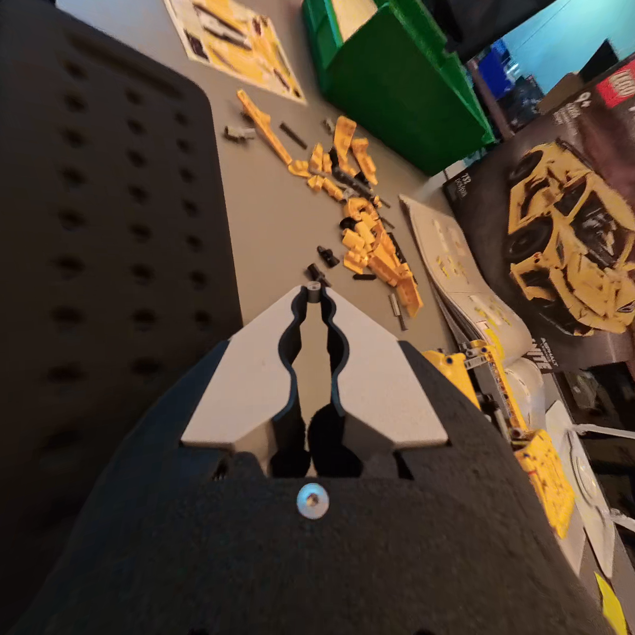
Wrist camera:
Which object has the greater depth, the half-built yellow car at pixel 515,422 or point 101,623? The half-built yellow car at pixel 515,422
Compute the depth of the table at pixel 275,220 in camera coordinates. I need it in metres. Approximately 0.211 metres
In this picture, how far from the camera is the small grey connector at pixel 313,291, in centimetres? Approximately 13.7 centimetres
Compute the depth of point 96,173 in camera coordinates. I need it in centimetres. Approximately 12.0 centimetres
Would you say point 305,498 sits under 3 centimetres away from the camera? No
